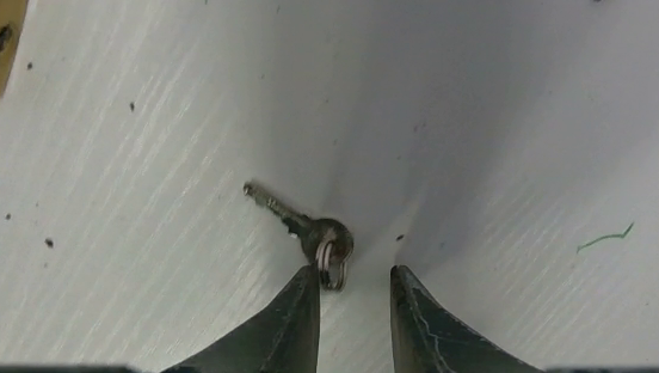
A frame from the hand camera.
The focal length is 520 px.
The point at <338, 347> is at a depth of 16 cm.
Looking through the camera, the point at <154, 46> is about 13 cm away.
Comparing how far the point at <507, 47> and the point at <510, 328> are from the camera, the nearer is the point at <507, 47>.
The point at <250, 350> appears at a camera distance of 8 cm.
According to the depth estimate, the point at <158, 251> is 15 cm from the camera.
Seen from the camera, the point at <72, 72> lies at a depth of 14 cm.
